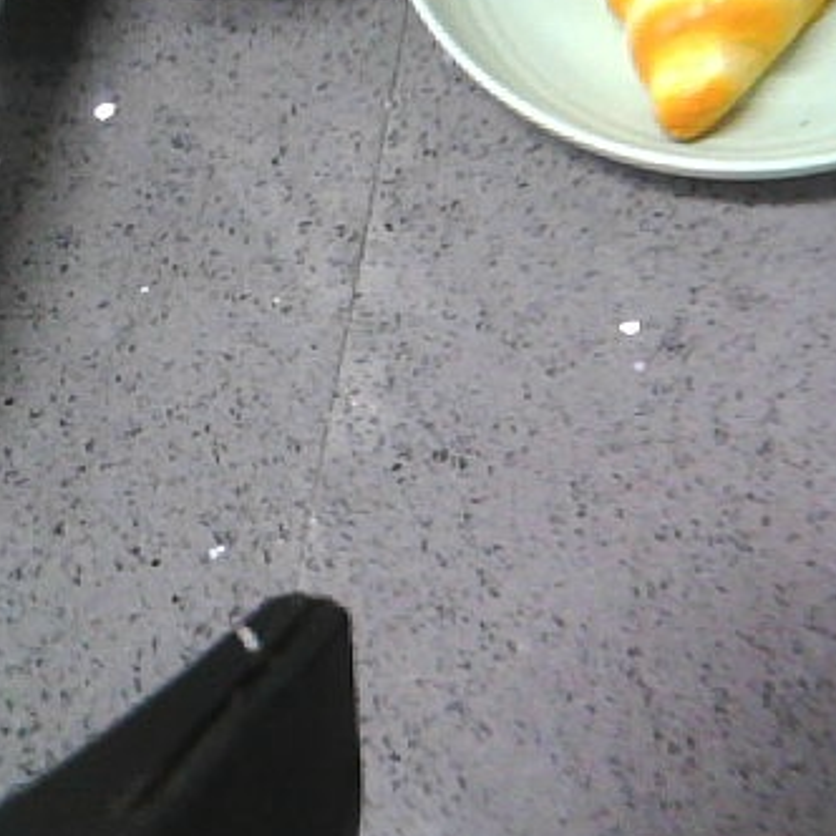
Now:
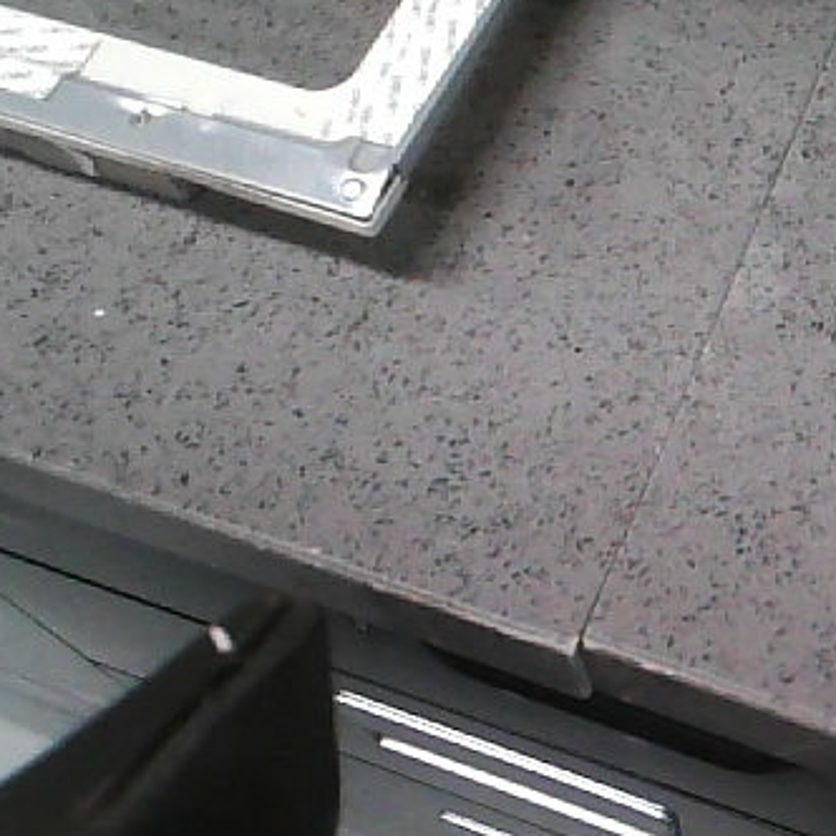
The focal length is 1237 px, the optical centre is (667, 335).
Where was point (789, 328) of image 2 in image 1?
[407, 467]
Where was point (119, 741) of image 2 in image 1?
on the gripper
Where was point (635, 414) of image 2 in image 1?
hidden
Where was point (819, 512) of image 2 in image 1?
[478, 700]
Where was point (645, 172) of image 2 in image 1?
[198, 294]
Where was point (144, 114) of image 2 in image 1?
out of view
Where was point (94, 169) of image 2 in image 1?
out of view
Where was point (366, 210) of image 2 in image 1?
out of view
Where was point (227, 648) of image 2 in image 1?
on the gripper
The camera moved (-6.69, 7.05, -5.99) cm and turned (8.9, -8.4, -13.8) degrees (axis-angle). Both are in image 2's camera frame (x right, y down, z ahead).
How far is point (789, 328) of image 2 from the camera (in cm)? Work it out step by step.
Same point in image 1: (407, 467)
Lens distortion: small
Without the rotation = (407, 467) rotated by (-8.9, 8.4, 13.8) degrees = (539, 614)
Shift in y = 614 - 328 = 286 px
Pixels from centre = 614 - 335 = 279 px
Depth = (focal length × move down - pixels from centre × move ahead) / shift = (1237 × 7.05 - 279 × (-5.99)) / 286 = (8720.85 - (-1671.21)) / 286 = 10392.06 / 286 = 36.3 cm
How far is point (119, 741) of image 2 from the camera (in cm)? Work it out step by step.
Same point in image 1: it moves with the camera, so can't triangulate
Depth by eye ≈ 8.7 cm
